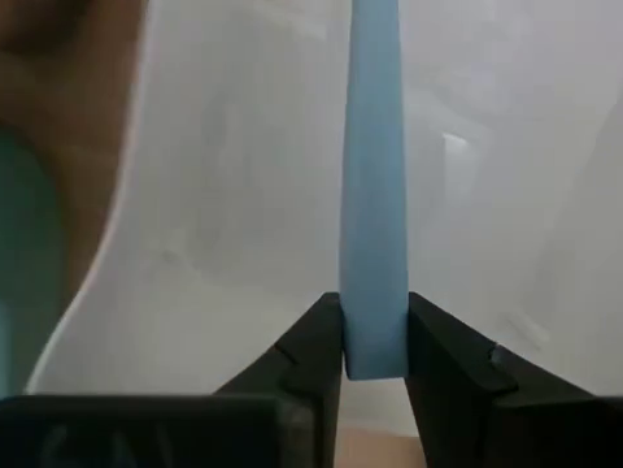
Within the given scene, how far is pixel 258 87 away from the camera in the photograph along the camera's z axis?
0.122m

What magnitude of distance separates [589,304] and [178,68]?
0.537ft

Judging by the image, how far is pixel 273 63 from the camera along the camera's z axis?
120mm

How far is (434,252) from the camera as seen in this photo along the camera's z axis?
0.467 ft

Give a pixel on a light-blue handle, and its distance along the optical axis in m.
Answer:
(374,182), 0.096 m

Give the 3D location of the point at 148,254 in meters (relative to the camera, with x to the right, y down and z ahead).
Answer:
(-0.053, 0.007, 0.138)

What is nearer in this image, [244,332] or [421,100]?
[421,100]

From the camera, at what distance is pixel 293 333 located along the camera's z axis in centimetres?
7.9

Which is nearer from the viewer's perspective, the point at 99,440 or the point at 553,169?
the point at 99,440

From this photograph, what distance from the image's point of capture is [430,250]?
142 millimetres

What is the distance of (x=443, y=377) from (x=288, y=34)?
97 mm

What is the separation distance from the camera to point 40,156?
0.126m

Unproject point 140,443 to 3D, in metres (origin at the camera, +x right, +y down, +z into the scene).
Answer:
(-0.015, 0.018, 0.037)

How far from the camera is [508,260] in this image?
145 millimetres

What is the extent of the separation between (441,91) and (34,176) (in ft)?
0.403

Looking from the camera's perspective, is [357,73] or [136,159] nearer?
[357,73]

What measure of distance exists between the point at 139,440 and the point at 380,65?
3.41 inches

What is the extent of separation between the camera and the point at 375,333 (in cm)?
9.2
